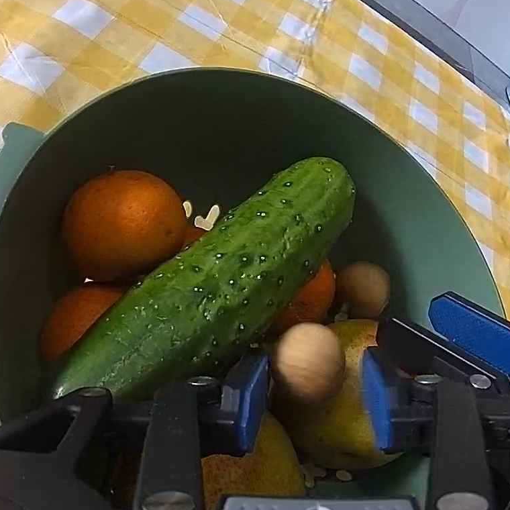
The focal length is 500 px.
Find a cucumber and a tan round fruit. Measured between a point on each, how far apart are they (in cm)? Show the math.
Cucumber: at (193, 314), depth ~ 13.7 cm
Tan round fruit: at (309, 362), depth ~ 15.0 cm
Offset in the image plane ~ 3.6 cm
Depth offset = 15.0 - 13.7 = 1.3 cm
Distance = sqrt(offset in the image plane**2 + depth offset**2) = sqrt(3.6**2 + 1.3**2) = 3.8 cm
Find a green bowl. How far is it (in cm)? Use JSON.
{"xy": [215, 132], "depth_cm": 19.8}
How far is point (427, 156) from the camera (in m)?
0.381
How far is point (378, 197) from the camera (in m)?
0.230
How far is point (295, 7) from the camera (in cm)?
37.3
